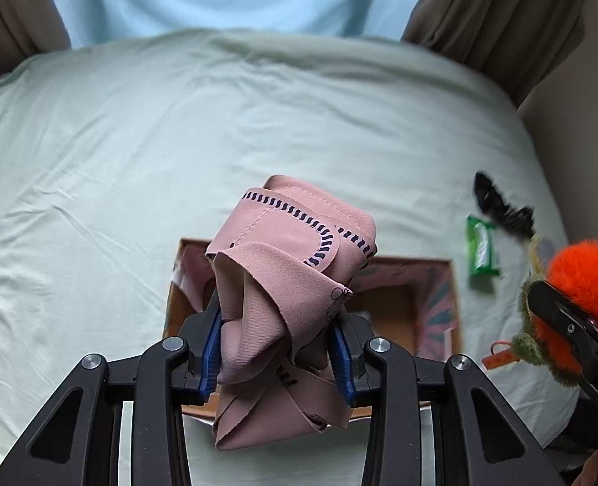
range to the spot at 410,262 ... 289 mm.
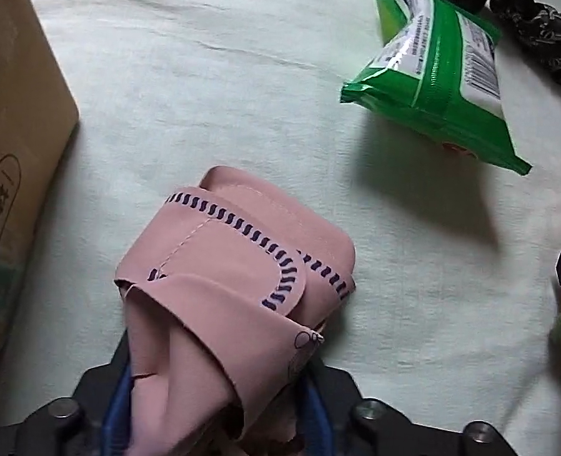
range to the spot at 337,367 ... 99 mm.
